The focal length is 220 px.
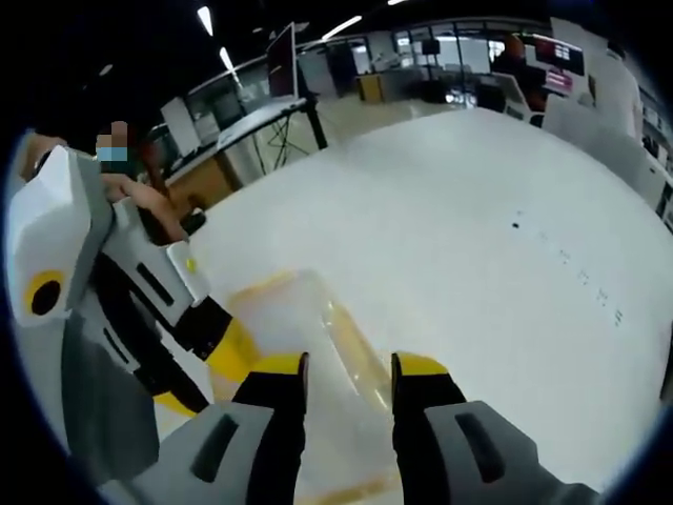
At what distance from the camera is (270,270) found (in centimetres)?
29.3

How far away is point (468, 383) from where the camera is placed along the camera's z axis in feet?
0.480

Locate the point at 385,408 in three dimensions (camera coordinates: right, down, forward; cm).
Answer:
(3.3, 12.7, 15.2)

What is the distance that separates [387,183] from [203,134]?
4820mm

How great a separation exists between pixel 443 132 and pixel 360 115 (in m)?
3.705

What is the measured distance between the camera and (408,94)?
3632 millimetres

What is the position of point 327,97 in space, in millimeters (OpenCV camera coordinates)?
(-404, -3448, 3962)

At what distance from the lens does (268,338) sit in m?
0.224

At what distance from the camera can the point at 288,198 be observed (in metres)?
0.418

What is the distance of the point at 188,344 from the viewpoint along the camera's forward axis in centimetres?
8.3

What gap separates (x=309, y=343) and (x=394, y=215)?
0.668 feet

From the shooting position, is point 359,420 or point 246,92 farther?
point 246,92

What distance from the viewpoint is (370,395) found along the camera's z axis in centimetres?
16.4

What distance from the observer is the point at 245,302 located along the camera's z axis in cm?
26.6

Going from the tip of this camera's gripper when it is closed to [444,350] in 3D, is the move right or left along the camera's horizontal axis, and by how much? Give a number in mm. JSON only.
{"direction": "right", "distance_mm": 76}

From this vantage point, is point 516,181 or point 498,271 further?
point 516,181

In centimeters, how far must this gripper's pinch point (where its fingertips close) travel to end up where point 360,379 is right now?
7.2

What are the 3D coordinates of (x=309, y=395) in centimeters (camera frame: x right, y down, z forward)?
(-3.3, 12.8, 17.4)

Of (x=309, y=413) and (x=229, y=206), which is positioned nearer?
(x=309, y=413)

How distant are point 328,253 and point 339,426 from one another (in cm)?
20.4

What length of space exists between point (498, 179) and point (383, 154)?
9.97 inches

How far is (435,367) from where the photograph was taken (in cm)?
8.4

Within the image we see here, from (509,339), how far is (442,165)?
1.081 ft

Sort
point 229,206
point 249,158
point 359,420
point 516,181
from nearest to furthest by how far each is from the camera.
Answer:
1. point 359,420
2. point 516,181
3. point 229,206
4. point 249,158

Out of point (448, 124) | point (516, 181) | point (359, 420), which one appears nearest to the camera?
point (359, 420)

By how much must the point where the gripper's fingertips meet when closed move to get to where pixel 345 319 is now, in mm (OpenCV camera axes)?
(-12, 9, 92)

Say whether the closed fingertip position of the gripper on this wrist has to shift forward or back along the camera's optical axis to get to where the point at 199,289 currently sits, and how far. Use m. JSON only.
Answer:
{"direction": "back", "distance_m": 0.042}
